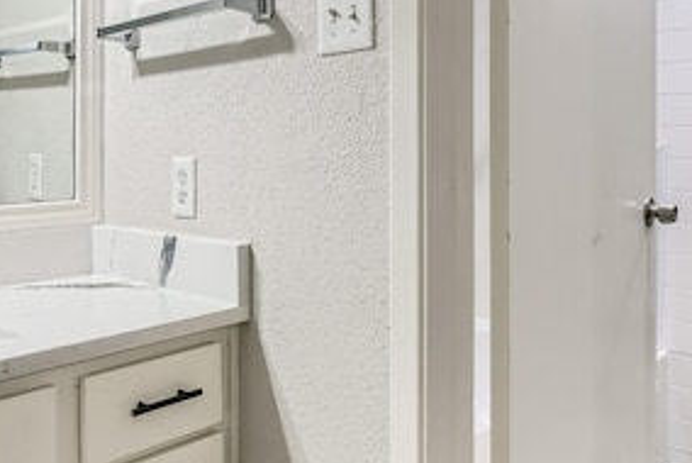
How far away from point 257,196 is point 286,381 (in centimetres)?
30

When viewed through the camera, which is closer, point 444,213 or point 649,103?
point 444,213

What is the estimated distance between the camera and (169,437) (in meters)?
1.15

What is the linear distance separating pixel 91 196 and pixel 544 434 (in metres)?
1.02

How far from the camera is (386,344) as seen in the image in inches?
39.3

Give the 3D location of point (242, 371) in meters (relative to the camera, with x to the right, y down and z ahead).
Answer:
(-0.17, 0.23, 1.23)

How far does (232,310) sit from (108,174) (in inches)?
20.8

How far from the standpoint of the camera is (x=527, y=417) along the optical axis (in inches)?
46.5

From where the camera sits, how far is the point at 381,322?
3.28 ft

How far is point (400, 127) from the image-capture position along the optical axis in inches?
36.5

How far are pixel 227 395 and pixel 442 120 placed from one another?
0.61 m

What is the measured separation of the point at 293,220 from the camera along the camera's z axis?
3.64 feet

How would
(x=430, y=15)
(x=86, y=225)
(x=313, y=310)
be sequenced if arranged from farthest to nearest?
(x=86, y=225) → (x=313, y=310) → (x=430, y=15)

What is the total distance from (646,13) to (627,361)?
791 millimetres

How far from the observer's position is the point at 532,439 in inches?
47.2

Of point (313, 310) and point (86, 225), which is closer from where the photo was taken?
point (313, 310)

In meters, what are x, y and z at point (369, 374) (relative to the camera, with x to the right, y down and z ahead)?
(0.04, 0.20, 1.03)

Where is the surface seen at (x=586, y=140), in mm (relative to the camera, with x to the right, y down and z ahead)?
(456, -174, 1268)

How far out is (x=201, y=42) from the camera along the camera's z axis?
1249mm

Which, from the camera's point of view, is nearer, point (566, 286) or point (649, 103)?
point (566, 286)

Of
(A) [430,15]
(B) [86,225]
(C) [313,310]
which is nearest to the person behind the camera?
(A) [430,15]

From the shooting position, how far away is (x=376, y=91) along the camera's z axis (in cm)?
96

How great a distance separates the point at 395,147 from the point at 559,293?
479 mm
